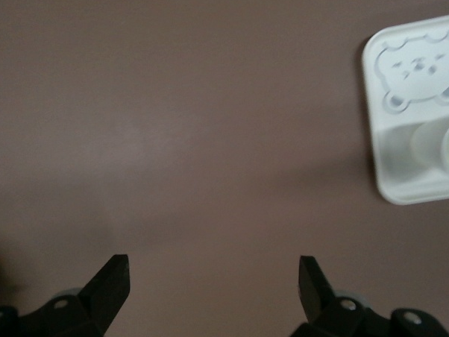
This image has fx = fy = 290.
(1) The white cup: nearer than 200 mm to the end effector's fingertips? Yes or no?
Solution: No.
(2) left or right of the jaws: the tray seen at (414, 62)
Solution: Right.
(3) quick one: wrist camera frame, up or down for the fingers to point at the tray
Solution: Up.
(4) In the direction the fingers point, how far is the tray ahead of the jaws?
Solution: 210 mm.
